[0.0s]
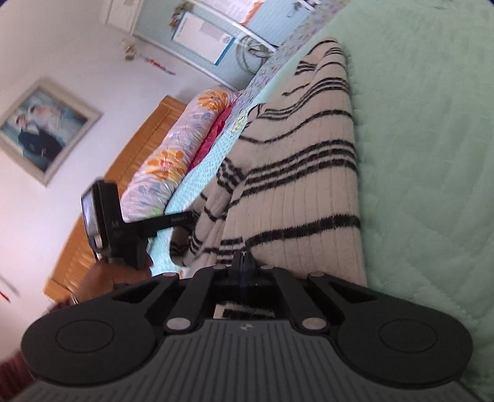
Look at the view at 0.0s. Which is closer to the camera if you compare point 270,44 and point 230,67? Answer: Point 270,44.
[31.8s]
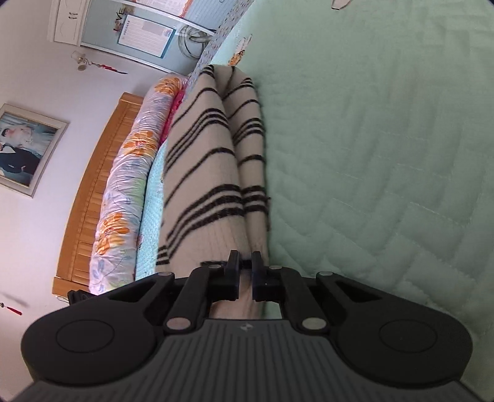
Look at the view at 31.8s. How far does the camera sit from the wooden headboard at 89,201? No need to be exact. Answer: 4 ft.
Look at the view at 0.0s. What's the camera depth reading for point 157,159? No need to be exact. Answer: 4 ft.
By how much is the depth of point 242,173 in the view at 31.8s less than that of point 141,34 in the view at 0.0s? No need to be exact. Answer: 6 ft.
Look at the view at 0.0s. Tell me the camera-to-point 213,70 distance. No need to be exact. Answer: 7 ft.
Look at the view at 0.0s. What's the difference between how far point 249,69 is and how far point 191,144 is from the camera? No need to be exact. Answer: 3 ft.
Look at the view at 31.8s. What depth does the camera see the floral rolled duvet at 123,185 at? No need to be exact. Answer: 3 ft.
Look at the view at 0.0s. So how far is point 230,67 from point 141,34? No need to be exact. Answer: 4 ft.
